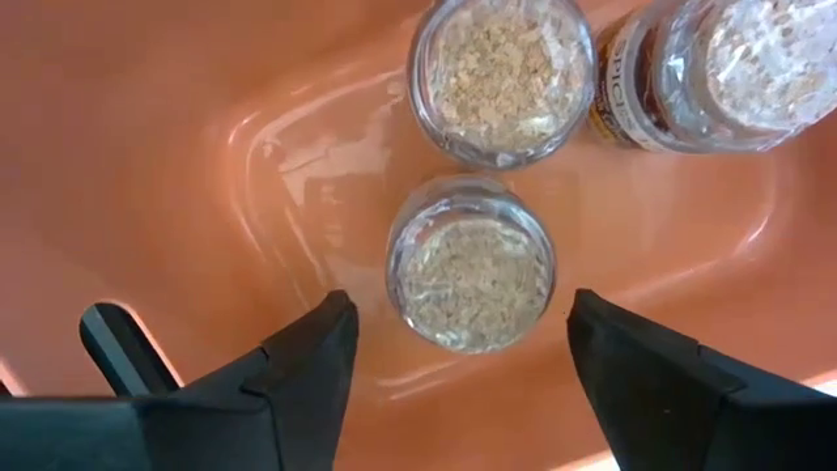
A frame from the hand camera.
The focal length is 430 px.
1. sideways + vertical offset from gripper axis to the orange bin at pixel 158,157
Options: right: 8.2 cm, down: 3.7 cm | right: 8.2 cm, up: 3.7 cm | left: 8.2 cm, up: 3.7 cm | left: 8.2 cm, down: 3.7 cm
left: 8.2 cm, up: 3.7 cm
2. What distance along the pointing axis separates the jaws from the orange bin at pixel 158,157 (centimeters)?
1.8 cm
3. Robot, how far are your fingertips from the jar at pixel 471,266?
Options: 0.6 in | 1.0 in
1.0 in
